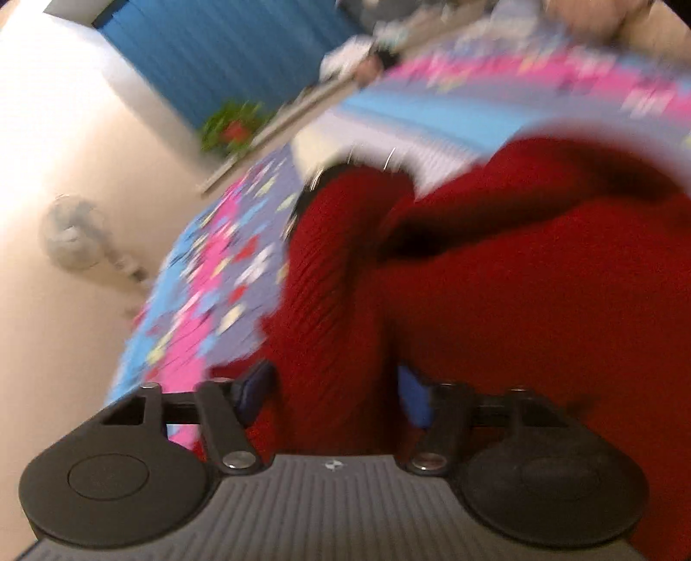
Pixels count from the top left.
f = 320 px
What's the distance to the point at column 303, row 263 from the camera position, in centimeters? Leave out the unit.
16.8

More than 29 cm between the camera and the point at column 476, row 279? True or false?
false

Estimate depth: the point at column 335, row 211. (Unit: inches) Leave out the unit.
7.2

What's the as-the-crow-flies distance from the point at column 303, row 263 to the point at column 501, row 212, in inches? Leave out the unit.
4.1

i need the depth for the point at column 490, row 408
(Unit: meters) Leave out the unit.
0.084

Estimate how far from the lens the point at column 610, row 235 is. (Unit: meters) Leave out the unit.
0.106

